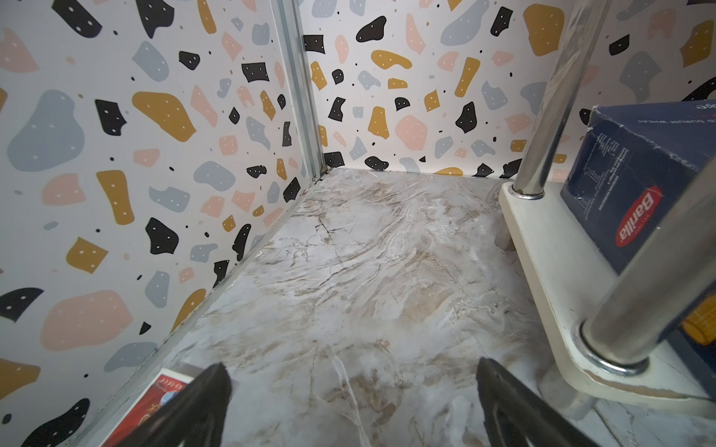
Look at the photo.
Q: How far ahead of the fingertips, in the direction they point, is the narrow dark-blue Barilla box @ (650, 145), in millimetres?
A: The narrow dark-blue Barilla box @ (650, 145) is 90 mm ahead.
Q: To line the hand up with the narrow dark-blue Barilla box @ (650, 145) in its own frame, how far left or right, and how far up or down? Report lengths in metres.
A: Aligning the claw with the narrow dark-blue Barilla box @ (650, 145) in the end effector's frame takes 0.173 m to the right and 0.064 m up.
